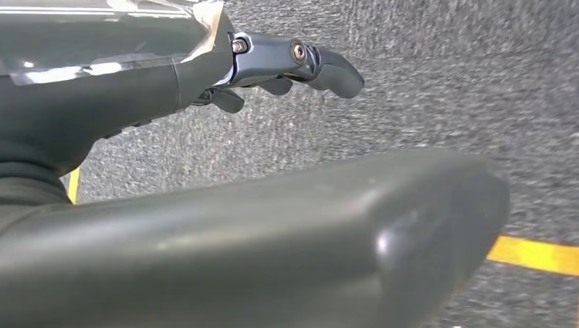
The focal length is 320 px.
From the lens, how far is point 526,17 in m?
0.477

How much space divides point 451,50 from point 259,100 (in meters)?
0.348

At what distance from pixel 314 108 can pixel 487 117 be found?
277mm

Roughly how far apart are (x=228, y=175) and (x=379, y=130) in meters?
0.308

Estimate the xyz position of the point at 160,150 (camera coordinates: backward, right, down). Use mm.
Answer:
(-726, -298, -30)

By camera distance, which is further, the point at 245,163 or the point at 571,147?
the point at 245,163

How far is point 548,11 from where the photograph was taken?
1.533ft

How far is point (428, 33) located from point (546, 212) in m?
0.323

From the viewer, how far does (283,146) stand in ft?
1.991

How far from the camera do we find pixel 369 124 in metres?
0.549

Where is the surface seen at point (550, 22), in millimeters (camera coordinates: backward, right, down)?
(-465, 379, -206)

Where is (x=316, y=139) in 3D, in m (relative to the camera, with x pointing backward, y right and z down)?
(-0.583, 0.049, -0.046)

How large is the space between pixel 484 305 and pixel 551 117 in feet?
0.937

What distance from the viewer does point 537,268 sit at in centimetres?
43.7

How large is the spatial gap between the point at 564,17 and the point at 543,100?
0.403 feet

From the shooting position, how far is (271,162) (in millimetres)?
613

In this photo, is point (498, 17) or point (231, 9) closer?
point (498, 17)

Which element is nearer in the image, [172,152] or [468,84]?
[468,84]

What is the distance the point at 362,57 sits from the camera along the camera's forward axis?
56.7 cm

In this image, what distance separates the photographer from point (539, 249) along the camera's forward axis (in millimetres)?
438

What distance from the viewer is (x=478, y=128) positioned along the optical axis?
0.484 m
